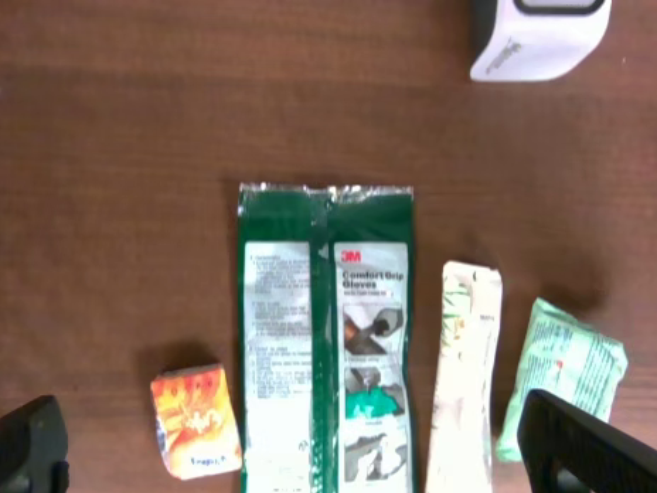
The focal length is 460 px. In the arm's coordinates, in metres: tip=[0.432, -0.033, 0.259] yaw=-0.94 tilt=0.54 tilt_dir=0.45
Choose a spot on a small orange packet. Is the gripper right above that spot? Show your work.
Small orange packet: at (198, 438)
Going straight down, the gripper lands at: (258, 326)
Offset right in the image ≈ -0.041 m
Offset up in the image ≈ -0.079 m
Image right, in the arm's axes = (cos(yaw), sin(yaw)) = (cos(-0.94), sin(-0.94)) = (0.590, -0.808)
Image up, in the arm's axes = (-sin(yaw), cos(yaw)) = (0.808, 0.590)
Move = offset right × image right + offset up × image up = -0.041 × (0.590, -0.808) + (-0.079) × (0.808, 0.590) = (-0.088, -0.013) m
New position = tip + move = (0.432, -0.033) + (-0.088, -0.013) = (0.344, -0.046) m
Distance to move = √((-0.088)² + (-0.013)²) = 0.089 m
Lined up (within 0.02 m)? 0.089 ≥ 0.02, so no
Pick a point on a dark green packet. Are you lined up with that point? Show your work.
Dark green packet: at (324, 238)
Going straight down, the gripper lands at: (258, 326)
Offset right in the image ≈ 0.052 m
Offset up in the image ≈ 0.068 m
Image right, in the arm's axes = (cos(yaw), sin(yaw)) = (cos(-0.94), sin(-0.94)) = (0.590, -0.808)
Image up, in the arm's axes = (-sin(yaw), cos(yaw)) = (0.808, 0.590)
Move = offset right × image right + offset up × image up = 0.052 × (0.590, -0.808) + 0.068 × (0.808, 0.590) = (0.086, -0.002) m
New position = tip + move = (0.432, -0.033) + (0.086, -0.002) = (0.518, -0.035) m
Distance to move = √(0.086² + (-0.002)²) = 0.086 m
Lined up (within 0.02 m)? 0.086 ≥ 0.02, so no
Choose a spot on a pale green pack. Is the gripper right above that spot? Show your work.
Pale green pack: at (572, 366)
Going straight down, the gripper lands at: (258, 326)
Offset right in the image ≈ 0.242 m
Offset up in the image ≈ -0.030 m
Image right, in the arm's axes = (cos(yaw), sin(yaw)) = (cos(-0.94), sin(-0.94)) = (0.590, -0.808)
Image up, in the arm's axes = (-sin(yaw), cos(yaw)) = (0.808, 0.590)
Move = offset right × image right + offset up × image up = 0.242 × (0.590, -0.808) + (-0.030) × (0.808, 0.590) = (0.119, -0.213) m
New position = tip + move = (0.432, -0.033) + (0.119, -0.213) = (0.551, -0.246) m
Distance to move = √(0.119² + (-0.213)²) = 0.244 m
Lined up (within 0.02 m)? 0.244 ≥ 0.02, so no
